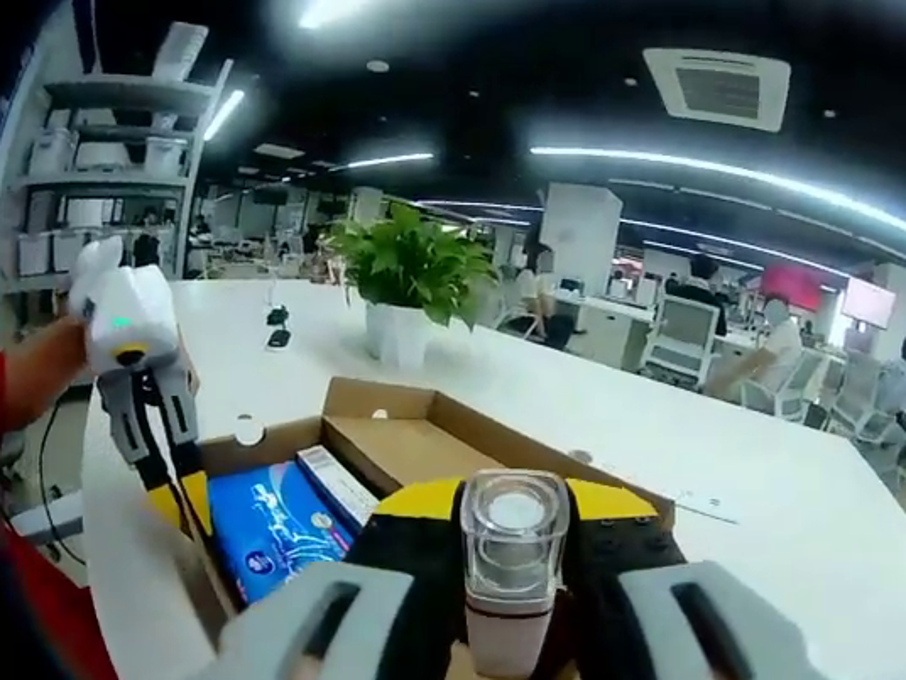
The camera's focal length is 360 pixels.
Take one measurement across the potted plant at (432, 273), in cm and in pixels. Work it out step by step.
Real size ~ 27.7 cm
Endpoints: (365, 299), (486, 254)
Size in pixels = sqrt((486 - 365)**2 + (299 - 254)**2) = 129 px
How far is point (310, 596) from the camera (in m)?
0.04
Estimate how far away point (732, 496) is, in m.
0.41
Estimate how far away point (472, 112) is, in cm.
323.1
